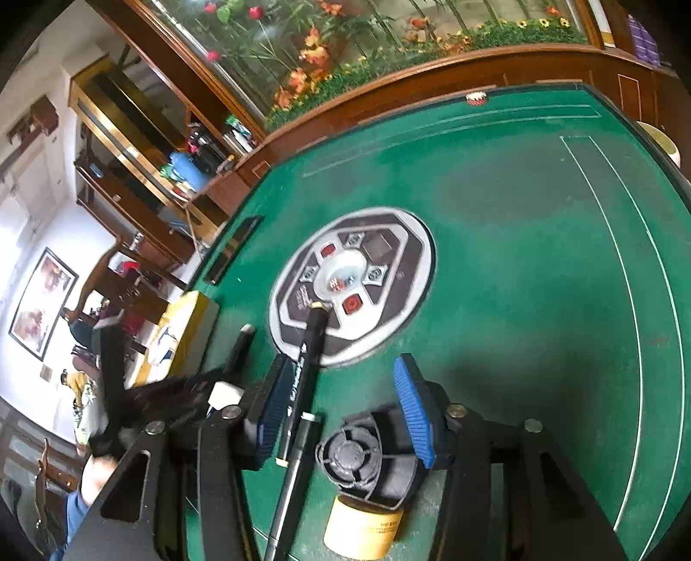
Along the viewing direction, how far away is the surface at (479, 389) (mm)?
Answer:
About 142 millimeters.
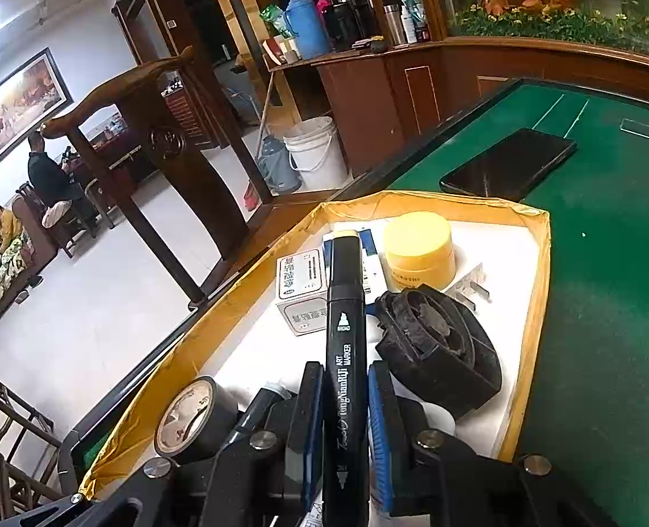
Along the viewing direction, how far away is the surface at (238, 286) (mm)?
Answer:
About 239 millimeters.
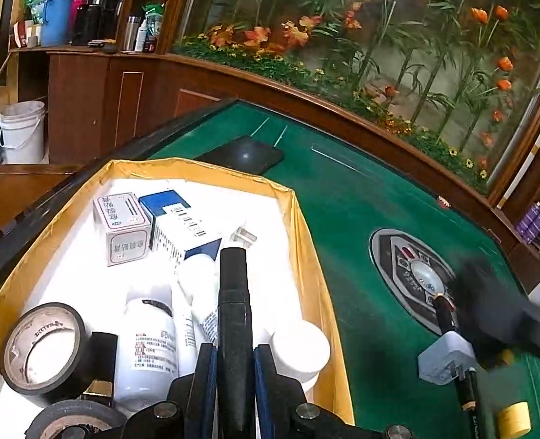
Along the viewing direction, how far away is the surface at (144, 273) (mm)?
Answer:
About 200 millimeters.
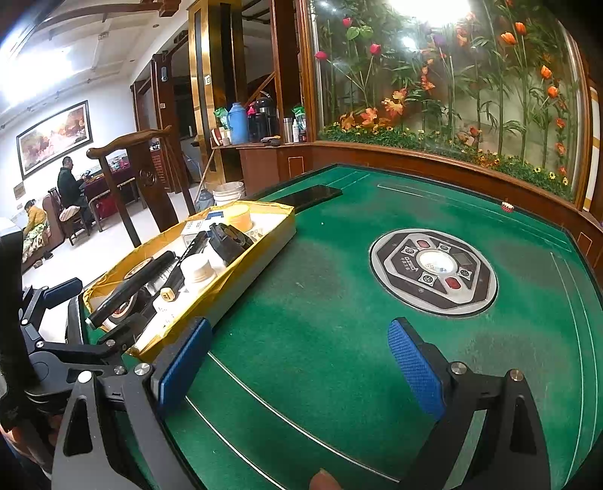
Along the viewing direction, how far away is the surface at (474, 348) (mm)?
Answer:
About 164 millimeters.
